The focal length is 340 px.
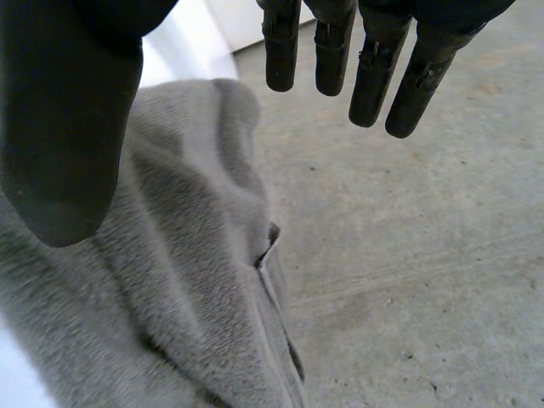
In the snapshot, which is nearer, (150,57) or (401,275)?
(150,57)

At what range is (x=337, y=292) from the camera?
474 mm

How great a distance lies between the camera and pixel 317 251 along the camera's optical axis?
1.671ft

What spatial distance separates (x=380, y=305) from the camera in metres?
0.449

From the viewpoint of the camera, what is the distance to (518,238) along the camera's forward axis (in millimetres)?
432

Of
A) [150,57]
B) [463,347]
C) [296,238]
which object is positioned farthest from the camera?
[296,238]

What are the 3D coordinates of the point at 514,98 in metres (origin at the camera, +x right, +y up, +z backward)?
(0.382, 0.160, -0.516)

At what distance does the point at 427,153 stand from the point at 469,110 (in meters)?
0.102

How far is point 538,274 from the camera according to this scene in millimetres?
408

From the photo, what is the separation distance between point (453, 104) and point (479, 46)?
0.442 feet

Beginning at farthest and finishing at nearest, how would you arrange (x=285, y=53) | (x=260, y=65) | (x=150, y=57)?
(x=260, y=65)
(x=150, y=57)
(x=285, y=53)

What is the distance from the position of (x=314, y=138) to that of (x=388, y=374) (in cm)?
38.5

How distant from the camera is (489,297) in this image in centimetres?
41.3

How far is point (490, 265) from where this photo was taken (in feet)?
1.404

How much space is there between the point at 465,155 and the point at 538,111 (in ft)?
0.407

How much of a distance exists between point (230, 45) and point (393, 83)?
1.205 ft

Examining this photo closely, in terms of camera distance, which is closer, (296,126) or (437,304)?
(437,304)

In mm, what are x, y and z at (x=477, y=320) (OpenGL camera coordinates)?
(255, -146, -407)

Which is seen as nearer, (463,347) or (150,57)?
(150,57)

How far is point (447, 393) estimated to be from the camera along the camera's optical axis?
38.6 centimetres

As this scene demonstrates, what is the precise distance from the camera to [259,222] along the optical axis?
0.356 m

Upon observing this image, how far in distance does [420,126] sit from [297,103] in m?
0.230

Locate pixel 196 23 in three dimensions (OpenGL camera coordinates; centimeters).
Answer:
(-11.5, 28.2, -52.7)
